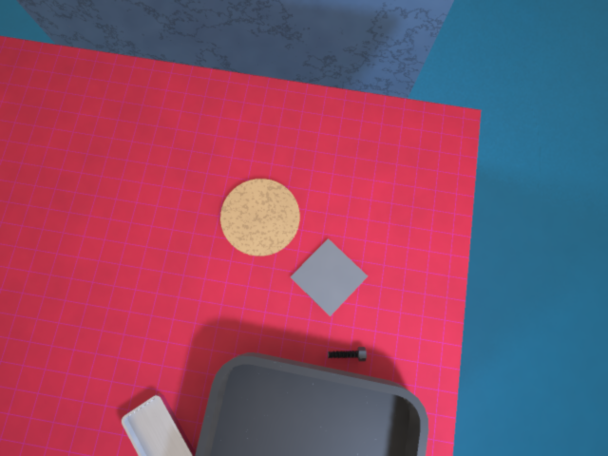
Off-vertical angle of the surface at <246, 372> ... 90 degrees
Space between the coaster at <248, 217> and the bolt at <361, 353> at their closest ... 5 inches
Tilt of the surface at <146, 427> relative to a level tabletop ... 0 degrees
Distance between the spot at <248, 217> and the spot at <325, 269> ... 4 inches
